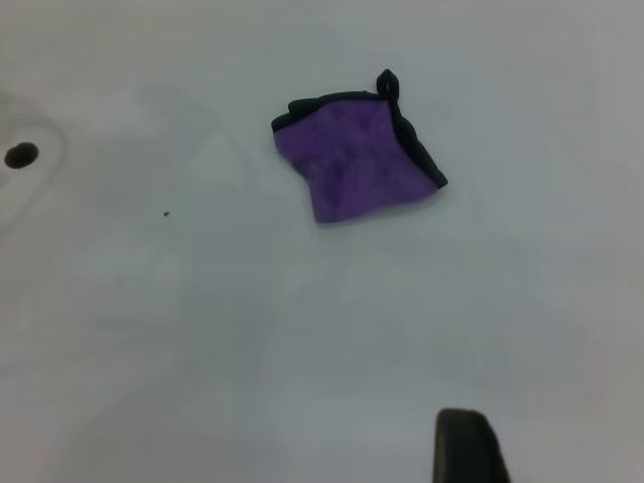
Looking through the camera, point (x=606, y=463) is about 46 cm away.
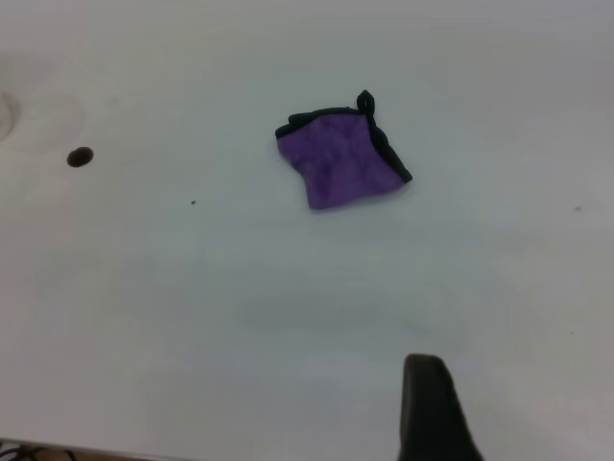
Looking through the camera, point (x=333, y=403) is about 47 cm away.
